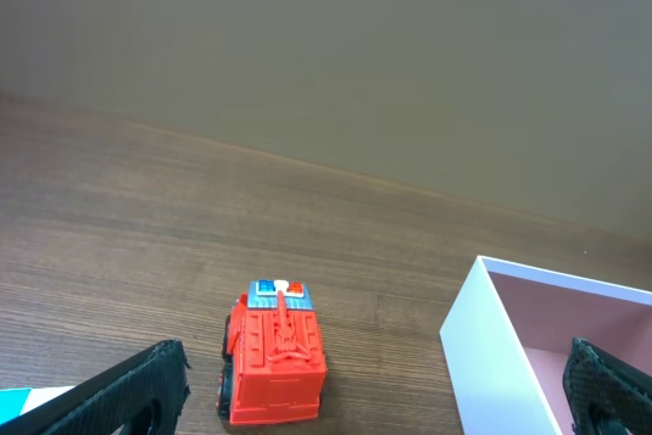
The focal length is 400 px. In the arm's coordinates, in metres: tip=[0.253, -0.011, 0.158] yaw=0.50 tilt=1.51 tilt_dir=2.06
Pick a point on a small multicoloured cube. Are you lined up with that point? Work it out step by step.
Small multicoloured cube: pixel (23, 396)
Going straight down, the gripper lands: below the image
Error right in the image ≈ -0.130 m
Error up in the image ≈ 0.048 m
Image right, in the arm's axes = (cos(yaw), sin(yaw)) = (cos(0.50), sin(0.50)) = (0.878, 0.479)
Image up, in the arm's axes = (-sin(yaw), cos(yaw)) = (-0.479, 0.878)
Move = error right * image right + error up * image up = -0.130 * (0.878, 0.479) + 0.048 * (-0.479, 0.878) = (-0.137, -0.020) m
Target = tip + move = (0.253, -0.011) + (-0.137, -0.020) = (0.116, -0.031) m
Length of the move = sqrt((-0.137)^2 + (-0.020)^2) = 0.138 m
Lined up (within 0.02 m)? 0.138 >= 0.02, so no
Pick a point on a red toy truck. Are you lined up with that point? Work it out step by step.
Red toy truck: pixel (274, 363)
Going straight down, the gripper lands: below the image
Error right in the image ≈ -0.025 m
Error up in the image ≈ 0.081 m
Image right, in the arm's axes = (cos(yaw), sin(yaw)) = (cos(0.50), sin(0.50)) = (0.878, 0.479)
Image up, in the arm's axes = (-sin(yaw), cos(yaw)) = (-0.479, 0.878)
Move = error right * image right + error up * image up = -0.025 * (0.878, 0.479) + 0.081 * (-0.479, 0.878) = (-0.061, 0.059) m
Target = tip + move = (0.253, -0.011) + (-0.061, 0.059) = (0.192, 0.048) m
Length of the move = sqrt((-0.061)^2 + 0.059^2) = 0.085 m
Lined up (within 0.02 m)? 0.085 >= 0.02, so no
